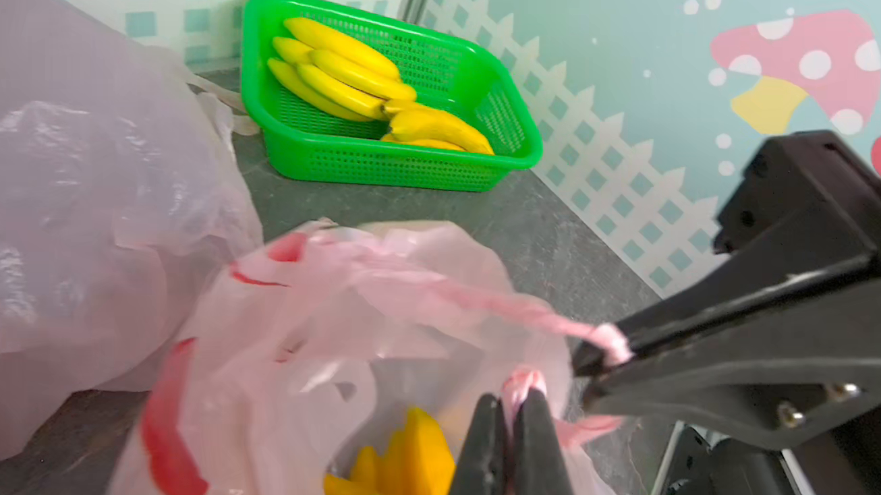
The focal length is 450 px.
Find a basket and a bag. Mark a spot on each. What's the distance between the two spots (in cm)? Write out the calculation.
Basket: pixel (320, 148), depth ≈ 46.9 cm
Bag: pixel (59, 215), depth ≈ 24.8 cm
Difference across the image ≈ 7.5 cm
Depth difference = 46.9 − 24.8 = 22.1 cm
Straight-line distance = √(difference across the image² + depth difference²) = √(7.5² + 22.1²) = 23.3 cm
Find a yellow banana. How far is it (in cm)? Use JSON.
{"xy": [307, 30], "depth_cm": 59.0}
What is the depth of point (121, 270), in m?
0.275
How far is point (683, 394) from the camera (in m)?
0.119
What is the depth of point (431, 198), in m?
0.623
